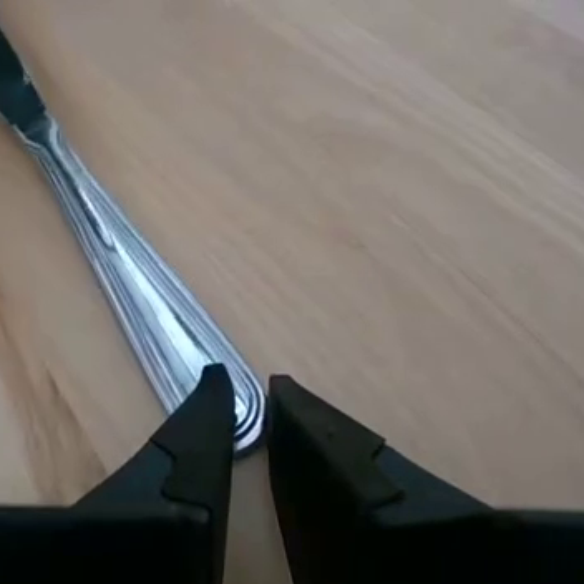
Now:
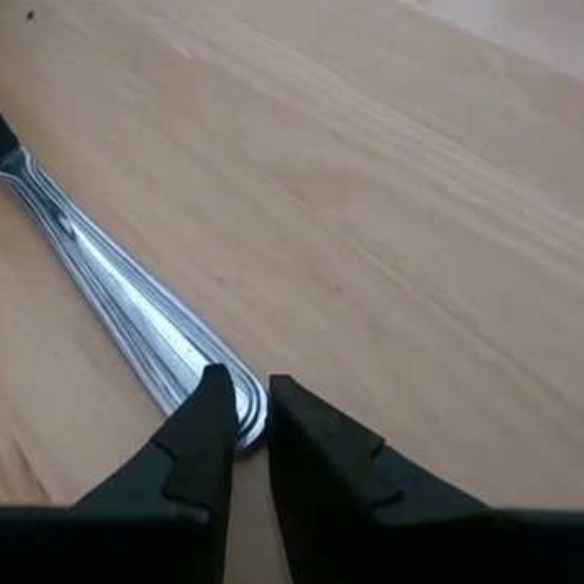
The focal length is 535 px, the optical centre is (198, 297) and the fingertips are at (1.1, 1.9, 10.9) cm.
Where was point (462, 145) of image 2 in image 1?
[493, 116]
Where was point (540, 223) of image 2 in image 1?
[562, 198]
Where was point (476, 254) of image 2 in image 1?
[497, 225]
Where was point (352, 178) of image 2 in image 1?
[377, 139]
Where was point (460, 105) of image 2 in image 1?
[495, 76]
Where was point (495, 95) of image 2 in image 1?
[530, 68]
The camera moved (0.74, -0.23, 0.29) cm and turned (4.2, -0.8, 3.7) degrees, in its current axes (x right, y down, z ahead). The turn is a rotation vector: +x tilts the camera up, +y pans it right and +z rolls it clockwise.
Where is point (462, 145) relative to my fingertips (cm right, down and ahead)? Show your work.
Same point in image 1: (493, 116)
Lens distortion: small
Without the rotation = (493, 116) rotated by (-4.2, 0.8, -3.7) degrees = (485, 139)
Shift in x = 485 − 462 = 23 px
Pixels from centre = 485 − 198 = 287 px
Depth = (focal length × move right − pixels from centre × move ahead) ÷ shift = (535 × 0.74 − 287 × 0.29) ÷ 23 = (395.9 − 83.23) ÷ 23 = 312.67 ÷ 23 = 13.6 cm
Right of the camera = (x − centre x) × depth ÷ focal length = (462 − 198) × 13.6 ÷ 535 = 6.7 cm
Down from the camera = (y − centre y) × depth ÷ focal length = (145 − 297) × 13.6 ÷ 535 = -3.9 cm
Offset = (right, down, depth) − fingertips = (6.7, -3.9, 13.6) − (1.1, 1.9, 10.9) = (5.6, -5.8, 2.7) cm
Would closing now pinch that exact spot? no
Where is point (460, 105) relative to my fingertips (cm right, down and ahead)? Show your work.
Same point in image 1: (495, 76)
Lens distortion: small
Without the rotation = (495, 76) rotated by (-4.2, 0.8, -3.7) degrees = (483, 101)
Shift in x = 483 − 460 = 23 px
Pixels from centre = 483 − 198 = 285 px
Depth = (focal length × move right − pixels from centre × move ahead) ÷ shift = (535 × 0.74 − 285 × 0.29) ÷ 23 = (395.9 − 82.65) ÷ 23 = 313.25 ÷ 23 = 13.6 cm
Right of the camera = (x − centre x) × depth ÷ focal length = (460 − 198) × 13.6 ÷ 535 = 6.7 cm
Down from the camera = (y − centre y) × depth ÷ focal length = (105 − 297) × 13.6 ÷ 535 = -4.9 cm
Offset = (right, down, depth) − fingertips = (6.7, -4.9, 13.6) − (1.1, 1.9, 10.9) = (5.6, -6.8, 2.7) cm
Would closing now pinch that exact spot? no
